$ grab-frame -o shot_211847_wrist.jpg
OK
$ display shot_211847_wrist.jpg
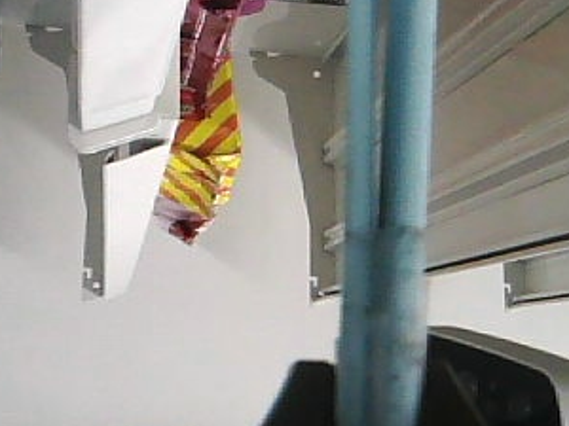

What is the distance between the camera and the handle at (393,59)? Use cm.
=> ~9.8 centimetres.
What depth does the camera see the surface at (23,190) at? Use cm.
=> ~138.7 centimetres.
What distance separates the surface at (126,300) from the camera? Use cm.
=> ~139.6 centimetres.
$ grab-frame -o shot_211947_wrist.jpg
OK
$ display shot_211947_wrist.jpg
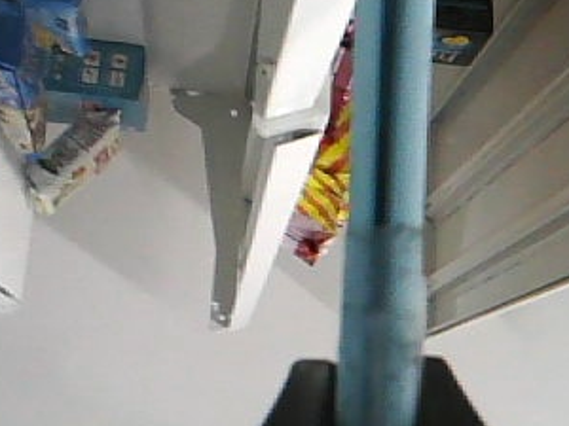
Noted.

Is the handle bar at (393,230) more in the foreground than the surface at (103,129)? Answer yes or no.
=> Yes.
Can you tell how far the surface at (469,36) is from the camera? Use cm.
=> ~87.1 centimetres.
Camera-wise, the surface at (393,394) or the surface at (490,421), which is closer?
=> The surface at (393,394).
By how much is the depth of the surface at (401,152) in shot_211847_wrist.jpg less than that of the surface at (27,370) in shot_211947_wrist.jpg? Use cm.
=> 137.1 centimetres.
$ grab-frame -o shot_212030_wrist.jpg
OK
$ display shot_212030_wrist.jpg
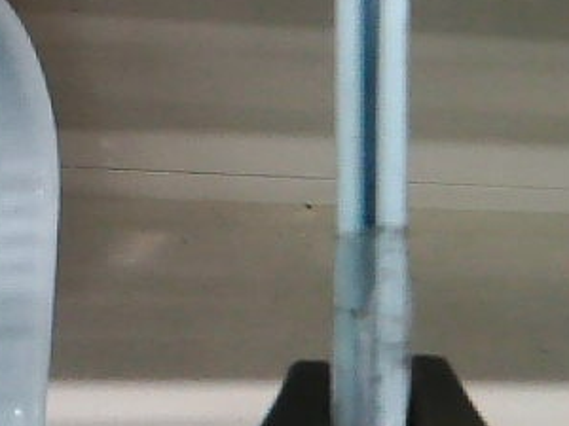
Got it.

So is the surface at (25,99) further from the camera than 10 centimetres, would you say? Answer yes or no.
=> Yes.
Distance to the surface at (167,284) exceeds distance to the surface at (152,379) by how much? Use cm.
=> ~7.7 centimetres.
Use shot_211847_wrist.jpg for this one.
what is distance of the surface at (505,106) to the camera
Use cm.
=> ~73.4 centimetres.
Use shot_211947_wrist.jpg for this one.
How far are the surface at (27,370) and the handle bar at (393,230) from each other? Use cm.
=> ~144.1 centimetres.
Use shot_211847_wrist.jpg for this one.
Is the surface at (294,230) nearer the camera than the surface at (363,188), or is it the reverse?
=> The surface at (363,188).
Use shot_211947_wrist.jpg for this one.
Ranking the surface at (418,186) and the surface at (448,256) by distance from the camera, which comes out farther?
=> The surface at (448,256).
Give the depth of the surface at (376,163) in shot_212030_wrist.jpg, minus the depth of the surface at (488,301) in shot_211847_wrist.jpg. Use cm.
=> -135.1 centimetres.
